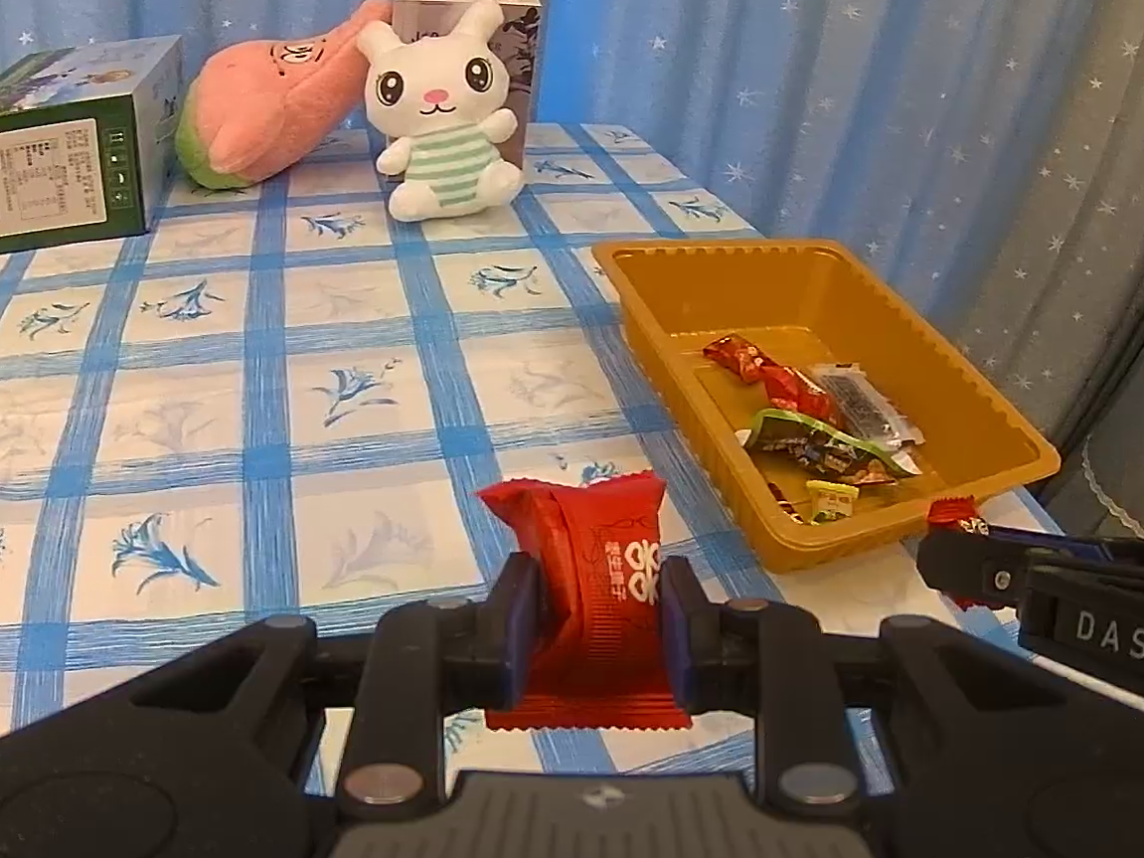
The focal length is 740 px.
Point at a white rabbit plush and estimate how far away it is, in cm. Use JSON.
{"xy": [435, 91], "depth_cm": 57.1}
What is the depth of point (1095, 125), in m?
0.982
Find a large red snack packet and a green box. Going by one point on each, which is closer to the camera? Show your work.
Large red snack packet: at (596, 541), depth ≈ 15.0 cm
Green box: at (61, 150), depth ≈ 47.4 cm
Depths: 15.0 < 47.4
Closer to the camera: large red snack packet
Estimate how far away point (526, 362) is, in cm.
49.7
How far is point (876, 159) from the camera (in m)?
1.004
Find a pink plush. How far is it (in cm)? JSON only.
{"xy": [259, 105], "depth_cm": 58.1}
